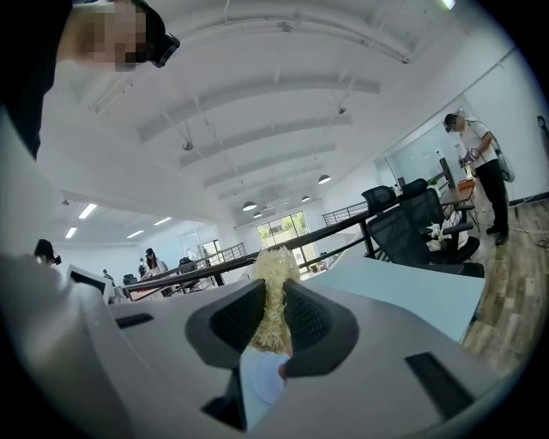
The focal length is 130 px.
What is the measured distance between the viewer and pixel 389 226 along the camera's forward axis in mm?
706

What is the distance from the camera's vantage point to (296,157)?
458.1 centimetres

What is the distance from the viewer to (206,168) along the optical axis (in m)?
3.696

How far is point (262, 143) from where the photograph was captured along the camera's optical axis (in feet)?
11.592

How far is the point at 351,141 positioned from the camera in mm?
3800

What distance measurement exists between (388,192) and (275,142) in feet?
11.791

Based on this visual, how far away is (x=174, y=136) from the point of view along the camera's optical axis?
2146mm

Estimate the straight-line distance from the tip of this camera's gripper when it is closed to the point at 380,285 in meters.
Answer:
0.646

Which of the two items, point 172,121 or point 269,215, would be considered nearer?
point 172,121

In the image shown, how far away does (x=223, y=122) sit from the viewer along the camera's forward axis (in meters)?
2.430

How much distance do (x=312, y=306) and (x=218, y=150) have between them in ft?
12.514

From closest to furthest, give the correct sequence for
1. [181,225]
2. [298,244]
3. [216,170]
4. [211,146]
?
[298,244] < [211,146] < [216,170] < [181,225]

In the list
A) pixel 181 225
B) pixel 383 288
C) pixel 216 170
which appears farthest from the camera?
pixel 181 225

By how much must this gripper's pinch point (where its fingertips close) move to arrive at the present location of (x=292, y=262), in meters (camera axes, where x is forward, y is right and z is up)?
(0.004, 0.023, 0.008)

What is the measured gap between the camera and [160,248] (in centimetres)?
427.1

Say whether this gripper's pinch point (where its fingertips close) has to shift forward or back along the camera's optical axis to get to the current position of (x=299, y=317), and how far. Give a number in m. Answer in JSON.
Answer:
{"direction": "back", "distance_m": 0.033}

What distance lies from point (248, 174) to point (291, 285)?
5.044 m

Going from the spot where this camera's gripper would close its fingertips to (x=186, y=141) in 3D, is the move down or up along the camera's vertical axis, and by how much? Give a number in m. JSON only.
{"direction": "up", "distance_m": 1.277}

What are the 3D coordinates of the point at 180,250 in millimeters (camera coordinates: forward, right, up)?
(4509, -3920, -1575)

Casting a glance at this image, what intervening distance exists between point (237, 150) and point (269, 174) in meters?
2.043

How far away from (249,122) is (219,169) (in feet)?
6.430

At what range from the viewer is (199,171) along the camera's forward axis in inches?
145.77

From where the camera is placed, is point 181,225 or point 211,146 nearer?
point 211,146

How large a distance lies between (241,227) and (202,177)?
3.685 m

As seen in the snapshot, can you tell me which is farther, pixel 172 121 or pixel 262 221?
pixel 262 221

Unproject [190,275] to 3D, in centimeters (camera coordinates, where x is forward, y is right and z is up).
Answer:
(94.7, -75.2, -55.7)

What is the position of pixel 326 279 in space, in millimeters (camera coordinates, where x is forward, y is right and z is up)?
(700, 318, -411)
